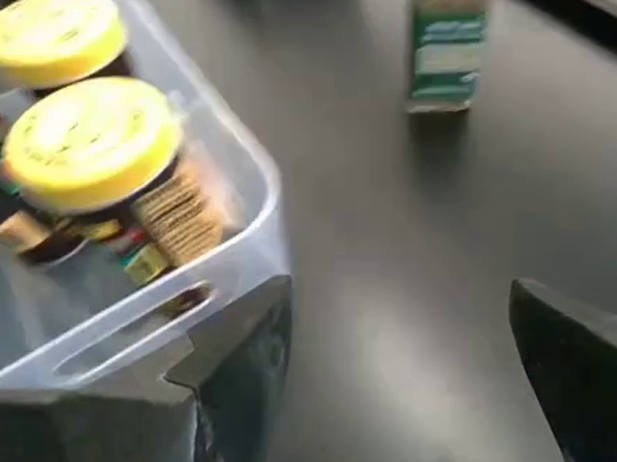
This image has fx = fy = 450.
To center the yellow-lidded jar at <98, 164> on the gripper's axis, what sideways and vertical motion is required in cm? Approximately 9 centimeters left and 2 centimeters up.
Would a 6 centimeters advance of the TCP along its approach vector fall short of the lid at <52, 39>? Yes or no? Yes.
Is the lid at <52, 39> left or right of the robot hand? That's left.
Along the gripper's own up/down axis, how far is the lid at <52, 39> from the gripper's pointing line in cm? Go 6 centimeters up.
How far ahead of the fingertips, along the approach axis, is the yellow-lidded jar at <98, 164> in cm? Roughly 4 centimeters ahead of the tips.
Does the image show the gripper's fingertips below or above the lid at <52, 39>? The gripper's fingertips appear below the lid at <52, 39> in the image.
